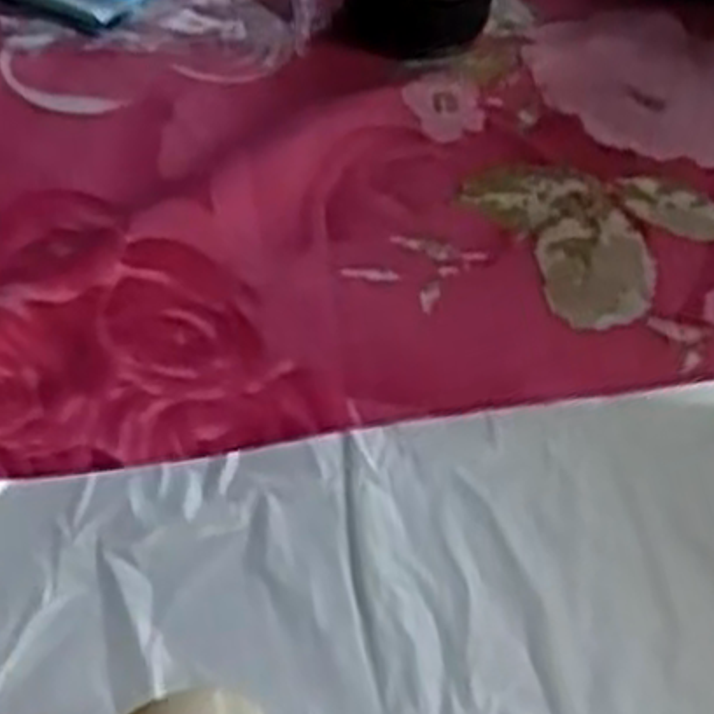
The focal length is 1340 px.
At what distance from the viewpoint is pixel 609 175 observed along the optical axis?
0.552 metres

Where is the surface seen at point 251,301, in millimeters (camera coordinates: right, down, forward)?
(-39, -20, 490)

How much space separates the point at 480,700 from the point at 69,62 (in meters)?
0.331

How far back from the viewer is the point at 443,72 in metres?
0.581

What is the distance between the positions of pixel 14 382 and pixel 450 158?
0.206 metres

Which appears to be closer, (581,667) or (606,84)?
(581,667)

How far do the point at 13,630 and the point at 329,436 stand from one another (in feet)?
0.382

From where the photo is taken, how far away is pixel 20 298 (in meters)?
0.465

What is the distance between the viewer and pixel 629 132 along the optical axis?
22.43 inches

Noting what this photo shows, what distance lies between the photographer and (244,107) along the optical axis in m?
0.557

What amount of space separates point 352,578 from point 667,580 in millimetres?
99

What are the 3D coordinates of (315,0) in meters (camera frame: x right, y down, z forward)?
(-0.019, -0.162, 0.602)

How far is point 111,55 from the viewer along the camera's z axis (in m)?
0.581

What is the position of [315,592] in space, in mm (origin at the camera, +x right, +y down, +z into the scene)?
(-12, 70, 402)

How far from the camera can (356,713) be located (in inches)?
14.78

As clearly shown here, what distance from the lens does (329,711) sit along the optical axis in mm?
377

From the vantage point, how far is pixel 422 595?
40.4 centimetres

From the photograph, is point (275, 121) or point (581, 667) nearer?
point (581, 667)

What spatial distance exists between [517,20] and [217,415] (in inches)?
10.88

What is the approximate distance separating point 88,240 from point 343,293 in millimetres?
96
